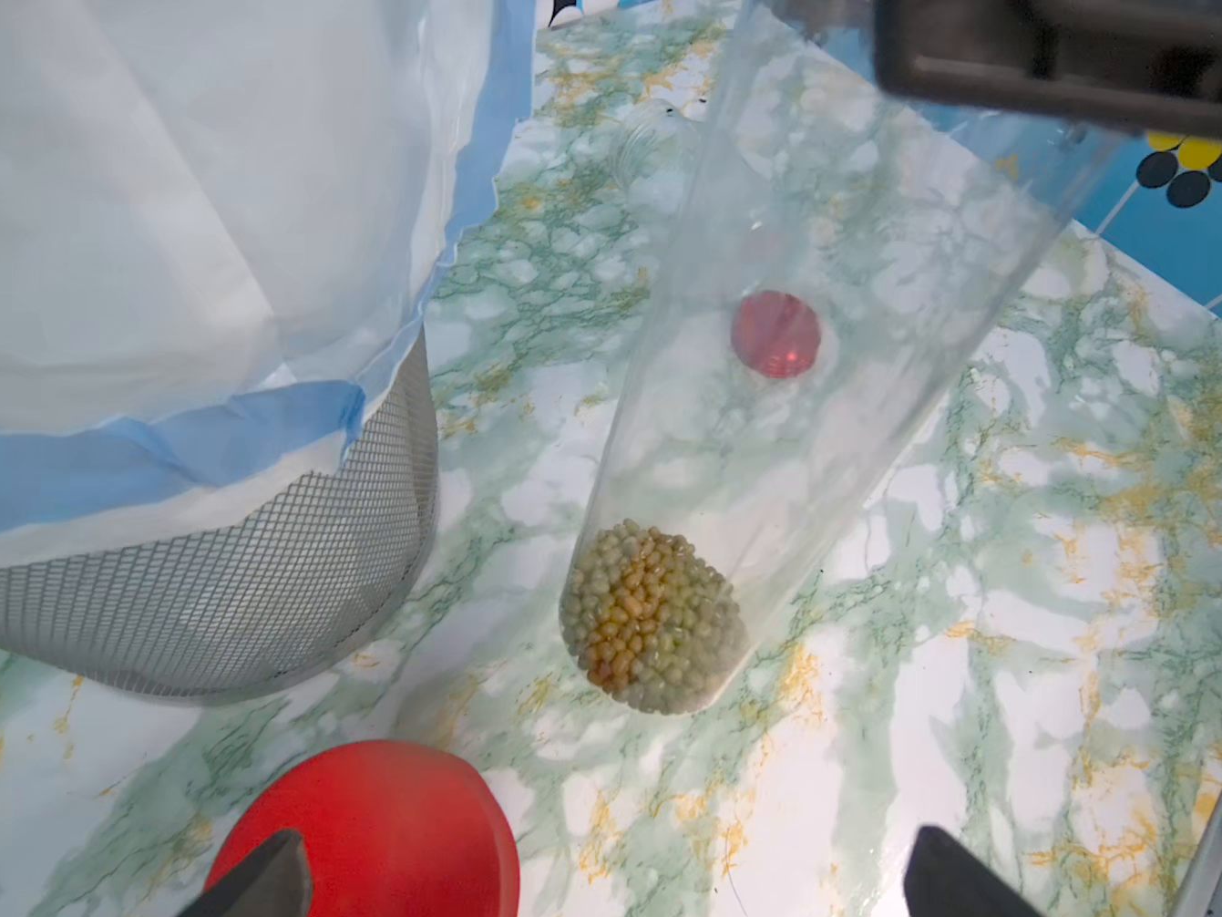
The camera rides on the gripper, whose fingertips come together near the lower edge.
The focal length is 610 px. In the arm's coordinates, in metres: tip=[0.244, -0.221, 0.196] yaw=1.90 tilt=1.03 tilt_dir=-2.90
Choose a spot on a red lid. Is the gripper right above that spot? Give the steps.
Red lid: pixel (391, 899)
Spot straight below the gripper: (532, 895)
Error right in the picture: about -0.039 m
Error up in the picture: about -0.004 m
Picture right, in the arm's axes = (cos(yaw), sin(yaw)) = (cos(1.90), sin(1.90)) = (-0.323, 0.946)
Picture up, in the arm's axes = (-sin(yaw), cos(yaw)) = (-0.946, -0.323)
Move = error right * picture right + error up * picture up = -0.039 * (-0.323, 0.946) + (-0.004) * (-0.946, -0.323) = (0.016, -0.036) m
New position = tip + move = (0.244, -0.221) + (0.016, -0.036) = (0.260, -0.257) m
Distance to move = sqrt(0.016^2 + (-0.036)^2) = 0.039 m
Lined up (within 0.02 m)? 0.039 >= 0.02, so no
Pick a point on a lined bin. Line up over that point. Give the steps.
Lined bin: pixel (221, 606)
Spot straight below the gripper: (532, 895)
Error right in the picture: about -0.113 m
Error up in the picture: about 0.075 m
Picture right, in the arm's axes = (cos(yaw), sin(yaw)) = (cos(1.90), sin(1.90)) = (-0.323, 0.946)
Picture up, in the arm's axes = (-sin(yaw), cos(yaw)) = (-0.946, -0.323)
Move = error right * picture right + error up * picture up = -0.113 * (-0.323, 0.946) + 0.075 * (-0.946, -0.323) = (-0.034, -0.131) m
New position = tip + move = (0.244, -0.221) + (-0.034, -0.131) = (0.210, -0.352) m
Distance to move = sqrt((-0.034)^2 + (-0.131)^2) = 0.135 m
Lined up already (within 0.02 m)? 0.135 >= 0.02, so no
